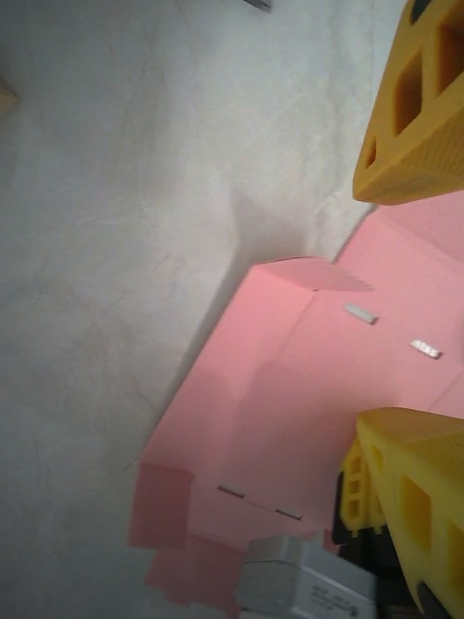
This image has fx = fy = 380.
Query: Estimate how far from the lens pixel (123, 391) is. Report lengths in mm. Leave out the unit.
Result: 223
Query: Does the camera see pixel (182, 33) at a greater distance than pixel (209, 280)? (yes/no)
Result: no
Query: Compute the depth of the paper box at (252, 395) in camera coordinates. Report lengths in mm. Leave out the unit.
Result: 224
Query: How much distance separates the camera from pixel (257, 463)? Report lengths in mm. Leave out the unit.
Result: 244
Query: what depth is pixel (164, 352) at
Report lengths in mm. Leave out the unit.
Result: 213
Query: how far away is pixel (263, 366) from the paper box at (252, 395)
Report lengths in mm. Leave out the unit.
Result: 21
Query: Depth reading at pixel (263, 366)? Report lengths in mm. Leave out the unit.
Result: 216
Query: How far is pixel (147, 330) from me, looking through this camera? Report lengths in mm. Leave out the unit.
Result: 208
